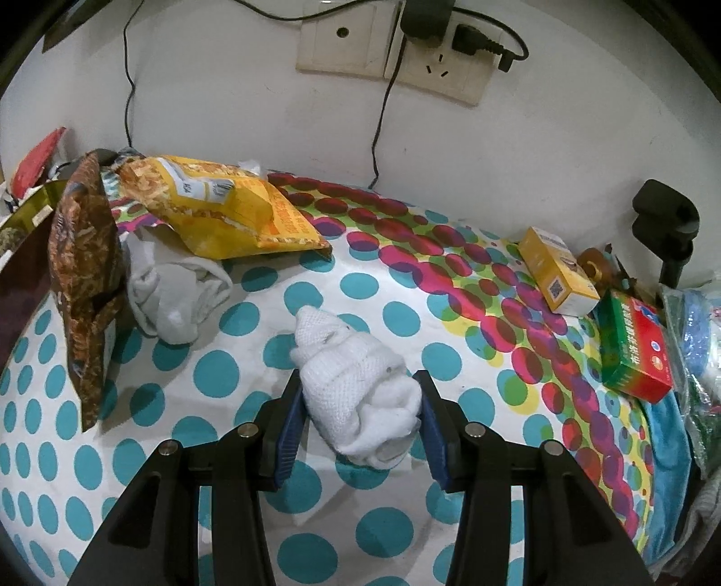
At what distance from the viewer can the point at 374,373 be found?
0.093m

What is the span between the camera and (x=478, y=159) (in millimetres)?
206

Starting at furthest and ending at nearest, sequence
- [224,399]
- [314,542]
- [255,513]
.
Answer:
1. [224,399]
2. [314,542]
3. [255,513]

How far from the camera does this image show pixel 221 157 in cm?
24.2

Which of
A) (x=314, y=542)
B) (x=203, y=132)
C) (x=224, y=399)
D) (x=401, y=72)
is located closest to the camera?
(x=314, y=542)

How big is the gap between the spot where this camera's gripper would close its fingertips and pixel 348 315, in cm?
3.7

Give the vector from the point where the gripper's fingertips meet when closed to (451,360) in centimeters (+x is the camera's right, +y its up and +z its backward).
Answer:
(4.6, 0.8, -0.9)

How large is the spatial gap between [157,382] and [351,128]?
0.237 m

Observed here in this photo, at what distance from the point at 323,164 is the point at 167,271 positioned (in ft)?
0.620

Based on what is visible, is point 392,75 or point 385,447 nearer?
point 385,447

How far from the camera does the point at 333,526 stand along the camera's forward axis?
0.262 feet

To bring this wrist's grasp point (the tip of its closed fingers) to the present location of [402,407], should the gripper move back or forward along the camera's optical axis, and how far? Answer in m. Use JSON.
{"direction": "back", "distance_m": 0.036}

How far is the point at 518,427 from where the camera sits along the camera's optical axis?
0.380 ft

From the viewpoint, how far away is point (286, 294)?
0.150m

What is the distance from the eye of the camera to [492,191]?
0.738 ft

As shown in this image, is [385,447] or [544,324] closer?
[385,447]

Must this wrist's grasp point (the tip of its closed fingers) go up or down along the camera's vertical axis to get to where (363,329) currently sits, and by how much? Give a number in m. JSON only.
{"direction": "up", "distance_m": 0.024}

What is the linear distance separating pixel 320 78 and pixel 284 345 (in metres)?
0.218

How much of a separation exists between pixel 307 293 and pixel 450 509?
130 mm

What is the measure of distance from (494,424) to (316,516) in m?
0.092

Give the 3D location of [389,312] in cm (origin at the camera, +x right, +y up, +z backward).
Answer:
(1.6, -0.4, -15.3)

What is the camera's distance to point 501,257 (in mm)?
212

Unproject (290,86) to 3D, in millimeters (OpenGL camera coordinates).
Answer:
(-62, 194, -182)

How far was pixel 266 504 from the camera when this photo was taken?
82 millimetres

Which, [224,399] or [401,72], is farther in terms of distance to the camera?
[401,72]

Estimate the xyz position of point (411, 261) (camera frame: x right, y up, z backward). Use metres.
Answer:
(0.034, 0.030, -0.186)

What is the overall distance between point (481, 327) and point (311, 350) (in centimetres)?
10.6
